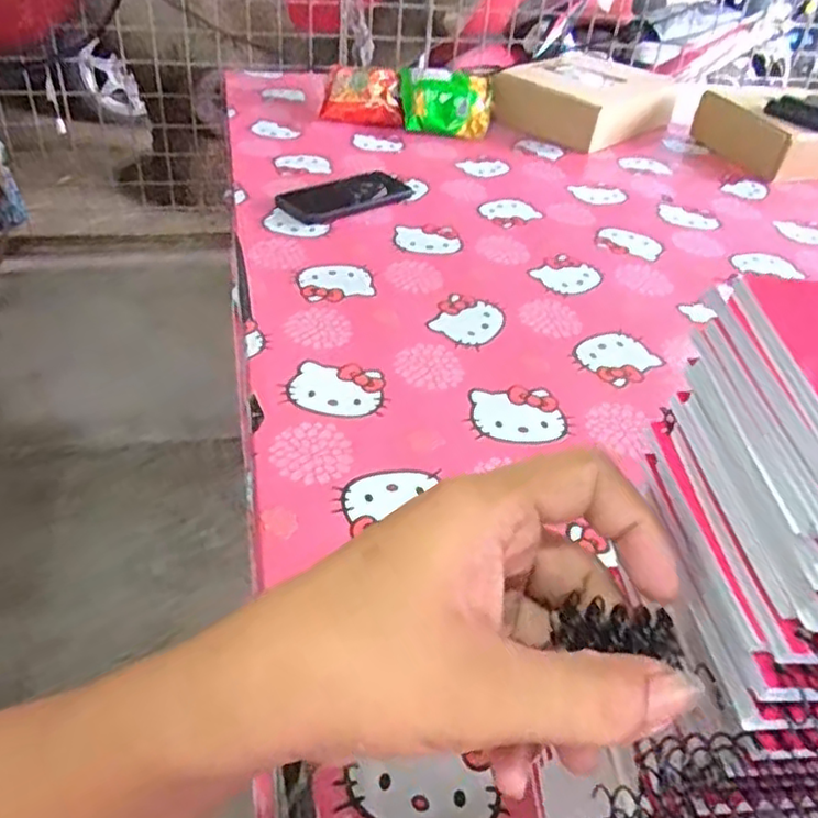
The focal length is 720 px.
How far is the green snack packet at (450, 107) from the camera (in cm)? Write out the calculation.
Opposite edges: (400, 103), (492, 103)
True size ≈ 14.3 cm
Size in pixels = 492 − 400 = 92 px
Distance from the camera = focal length × true size ÷ size in pixels = 720 × 14.3 ÷ 92 = 111.9 cm
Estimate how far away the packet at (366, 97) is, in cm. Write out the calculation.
Opposite edges: (319, 111), (401, 112)
True size ≈ 13.0 cm
Size in pixels = √((401 − 319)² + (112 − 111)²) = 82 px
Distance from the camera = focal length × true size ÷ size in pixels = 720 × 13.0 ÷ 82 = 114.1 cm
